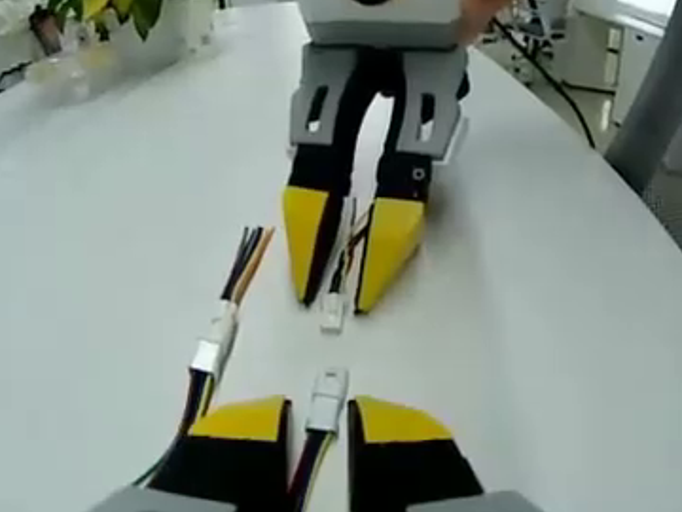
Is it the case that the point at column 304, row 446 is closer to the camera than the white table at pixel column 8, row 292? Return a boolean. True
